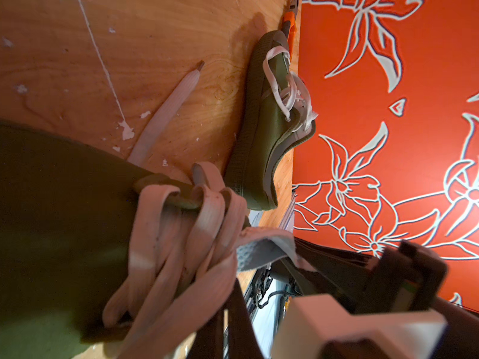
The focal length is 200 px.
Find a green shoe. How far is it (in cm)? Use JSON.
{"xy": [279, 125], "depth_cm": 26.7}
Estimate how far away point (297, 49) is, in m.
0.53
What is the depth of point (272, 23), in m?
0.36
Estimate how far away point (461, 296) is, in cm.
61.1
